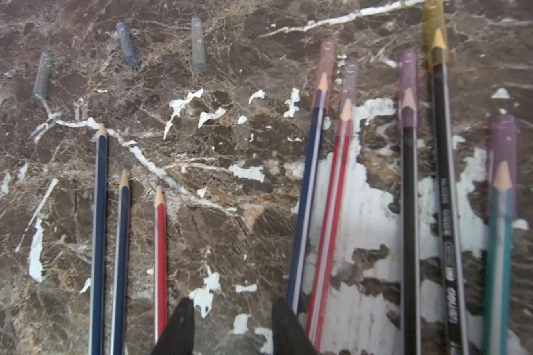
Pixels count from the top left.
the gold cap seen at (436, 28) L-R distance from jaws: 117 mm right
depth at the gold cap seen at (436, 28): 155 mm
